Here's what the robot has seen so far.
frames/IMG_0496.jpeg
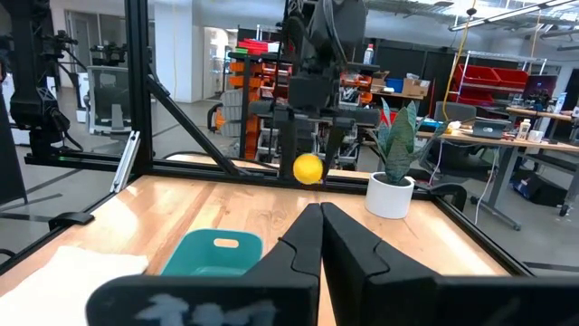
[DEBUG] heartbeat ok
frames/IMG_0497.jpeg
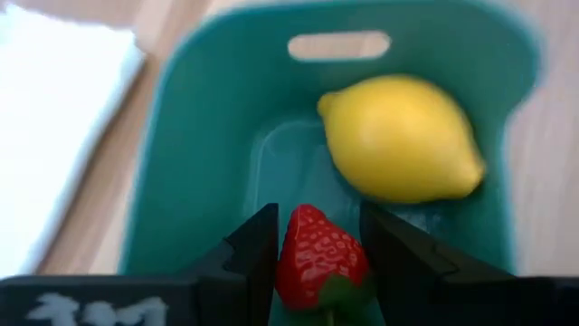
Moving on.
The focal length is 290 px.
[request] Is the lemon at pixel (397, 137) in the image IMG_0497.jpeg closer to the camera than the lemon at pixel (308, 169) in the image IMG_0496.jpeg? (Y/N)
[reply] Y.
